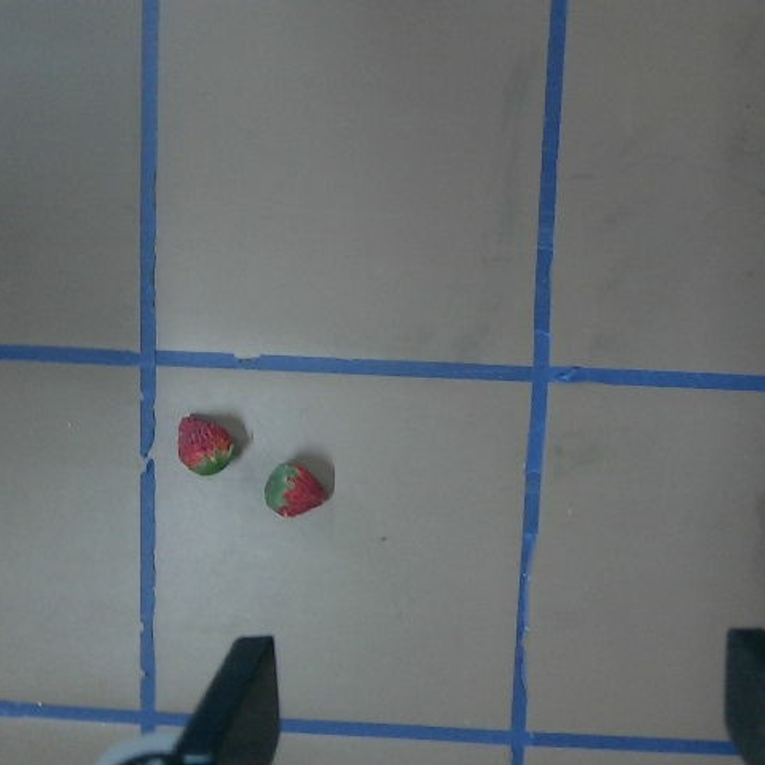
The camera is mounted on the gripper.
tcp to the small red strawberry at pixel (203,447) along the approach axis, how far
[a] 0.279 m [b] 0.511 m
a
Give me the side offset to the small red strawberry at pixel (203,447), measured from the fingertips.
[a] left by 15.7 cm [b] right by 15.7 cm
a
